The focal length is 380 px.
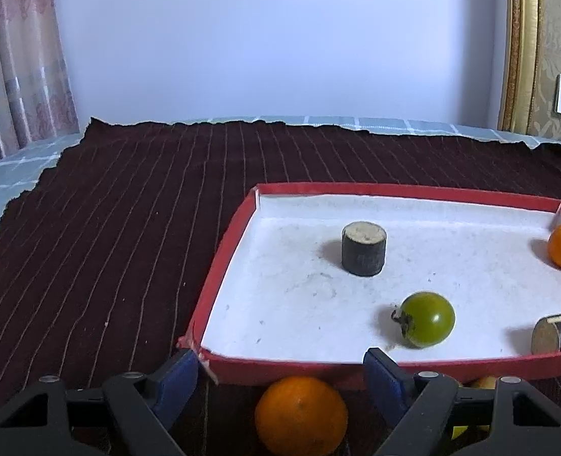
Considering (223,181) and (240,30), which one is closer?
(223,181)

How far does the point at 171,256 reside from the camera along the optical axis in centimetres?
30.6

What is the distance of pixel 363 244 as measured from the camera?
25.7 cm

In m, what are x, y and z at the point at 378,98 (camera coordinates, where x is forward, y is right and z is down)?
(0.857, 0.234, -0.315)

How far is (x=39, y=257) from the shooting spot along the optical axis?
0.316 meters

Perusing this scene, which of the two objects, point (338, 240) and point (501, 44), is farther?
point (501, 44)

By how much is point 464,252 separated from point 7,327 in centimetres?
38.0

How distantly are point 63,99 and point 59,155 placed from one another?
594 mm

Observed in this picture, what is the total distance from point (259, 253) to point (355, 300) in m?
0.089

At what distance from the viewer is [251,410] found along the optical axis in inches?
7.14

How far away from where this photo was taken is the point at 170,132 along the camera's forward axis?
61.6 centimetres

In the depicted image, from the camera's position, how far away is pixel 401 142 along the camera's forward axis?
20.85 inches

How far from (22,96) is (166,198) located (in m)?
0.892

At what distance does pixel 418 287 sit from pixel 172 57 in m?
0.913

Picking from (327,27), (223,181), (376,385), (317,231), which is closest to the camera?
(376,385)

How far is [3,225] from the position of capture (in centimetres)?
37.9

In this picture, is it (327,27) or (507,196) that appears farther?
(327,27)

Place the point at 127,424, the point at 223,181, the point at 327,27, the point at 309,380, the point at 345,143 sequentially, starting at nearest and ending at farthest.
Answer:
the point at 127,424
the point at 309,380
the point at 223,181
the point at 345,143
the point at 327,27

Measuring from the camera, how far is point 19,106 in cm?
88.3

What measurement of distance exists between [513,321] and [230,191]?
11.84 inches

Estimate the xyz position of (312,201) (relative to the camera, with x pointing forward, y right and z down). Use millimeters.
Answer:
(334, 28, -24)

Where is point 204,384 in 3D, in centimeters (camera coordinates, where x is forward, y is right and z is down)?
(19.7, -4.3, 8.7)

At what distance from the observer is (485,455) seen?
0.174 ft
